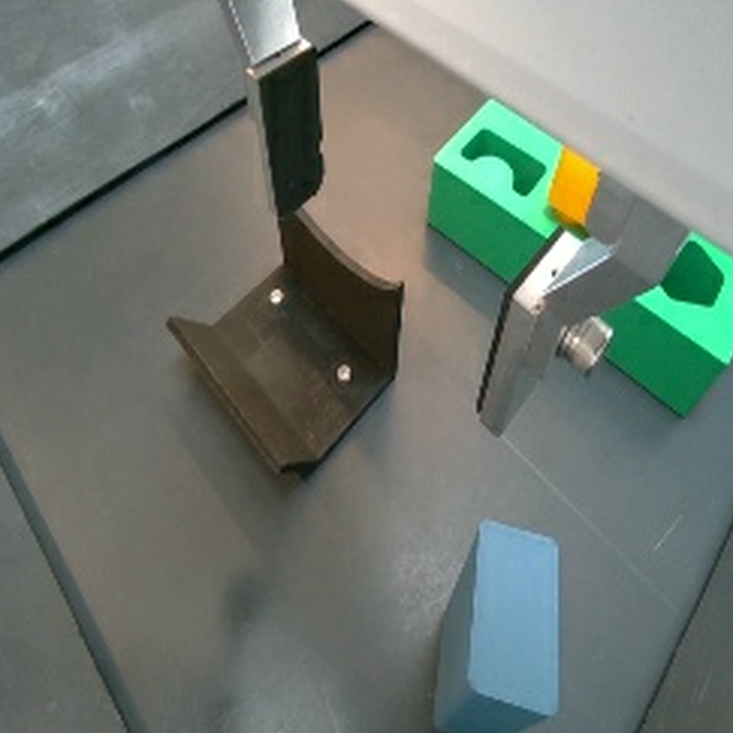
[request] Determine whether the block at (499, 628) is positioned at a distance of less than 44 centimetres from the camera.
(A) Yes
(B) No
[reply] (A)
